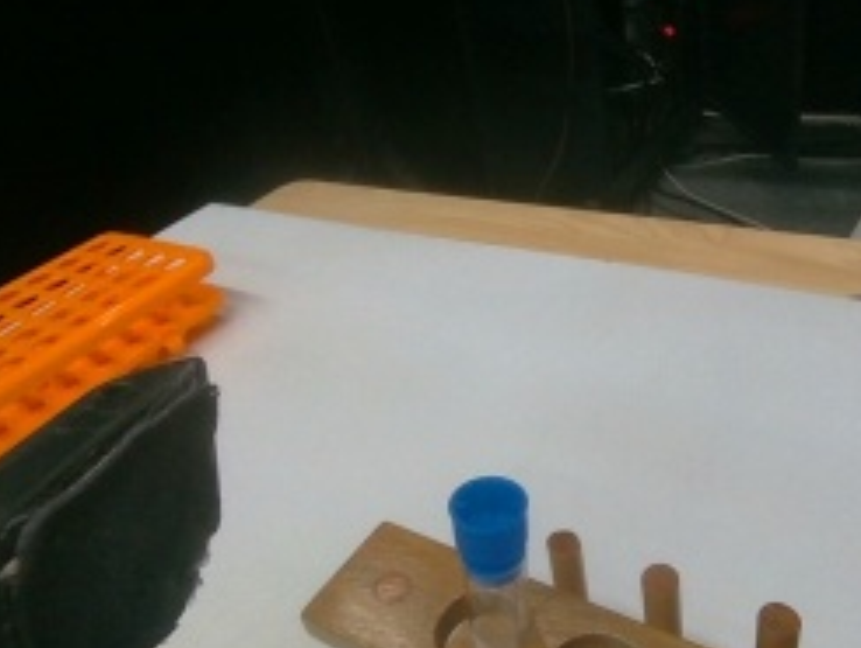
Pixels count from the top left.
Q1. Estimate the blue cap near (491, 502)'s real width, not how big it looks in the image. I need it in centimeters. Use a full sentence.
A1. The width of the blue cap near (491, 502) is 1.4 cm.

Q2. In the real world, how long is the blue cap near (491, 502)? I need it in centimeters. Use a full sentence.
A2. Tip to tip, the blue cap near (491, 502) measures about 2.2 cm.

